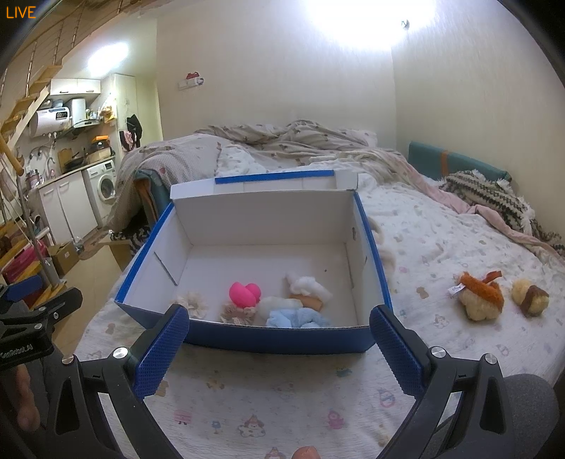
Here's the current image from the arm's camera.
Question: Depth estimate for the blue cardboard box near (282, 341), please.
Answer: approximately 8.9 inches

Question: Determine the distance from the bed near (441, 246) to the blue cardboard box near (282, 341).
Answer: approximately 19.1 inches

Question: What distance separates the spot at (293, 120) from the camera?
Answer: approximately 62.1 inches

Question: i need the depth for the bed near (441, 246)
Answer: approximately 17.9 inches

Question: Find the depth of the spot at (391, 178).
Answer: approximately 40.6 inches

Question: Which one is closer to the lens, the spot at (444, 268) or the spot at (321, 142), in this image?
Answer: the spot at (444, 268)

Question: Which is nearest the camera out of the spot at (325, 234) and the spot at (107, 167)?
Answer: the spot at (325, 234)

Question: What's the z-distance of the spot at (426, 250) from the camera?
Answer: approximately 17.5 inches

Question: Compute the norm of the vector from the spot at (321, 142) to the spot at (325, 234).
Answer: approximately 48.2 inches

